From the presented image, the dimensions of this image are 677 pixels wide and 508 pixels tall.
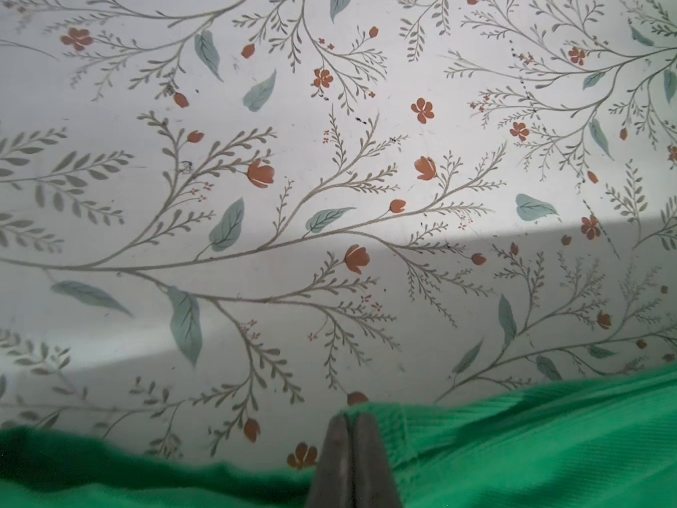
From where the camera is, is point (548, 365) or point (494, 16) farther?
point (494, 16)

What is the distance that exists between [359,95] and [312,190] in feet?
0.23

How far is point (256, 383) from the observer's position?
0.18m

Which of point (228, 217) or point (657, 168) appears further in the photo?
point (657, 168)

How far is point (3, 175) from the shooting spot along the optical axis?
0.603ft

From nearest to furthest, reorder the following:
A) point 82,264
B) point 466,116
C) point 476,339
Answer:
point 82,264, point 476,339, point 466,116

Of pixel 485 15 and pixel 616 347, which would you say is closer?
pixel 616 347

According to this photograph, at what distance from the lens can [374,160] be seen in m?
0.21

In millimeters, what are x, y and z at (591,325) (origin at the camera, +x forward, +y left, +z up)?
(216, -170, -45)

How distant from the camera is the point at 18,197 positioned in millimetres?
183

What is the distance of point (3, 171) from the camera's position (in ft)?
0.60

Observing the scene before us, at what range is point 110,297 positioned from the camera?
0.595ft

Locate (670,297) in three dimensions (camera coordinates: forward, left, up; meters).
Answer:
(0.228, -0.238, -0.029)

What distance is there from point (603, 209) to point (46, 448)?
0.35m

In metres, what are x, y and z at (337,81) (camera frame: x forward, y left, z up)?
(0.219, 0.001, 0.107)

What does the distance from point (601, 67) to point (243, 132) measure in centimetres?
28.3

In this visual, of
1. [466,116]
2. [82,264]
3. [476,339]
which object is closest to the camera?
[82,264]

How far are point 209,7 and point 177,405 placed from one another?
0.22 meters

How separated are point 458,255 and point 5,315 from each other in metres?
0.24

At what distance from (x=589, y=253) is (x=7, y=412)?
34.3cm

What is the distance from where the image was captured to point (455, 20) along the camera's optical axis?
0.790 feet

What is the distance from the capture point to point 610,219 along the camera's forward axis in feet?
0.76

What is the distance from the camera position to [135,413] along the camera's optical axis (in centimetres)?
17.5
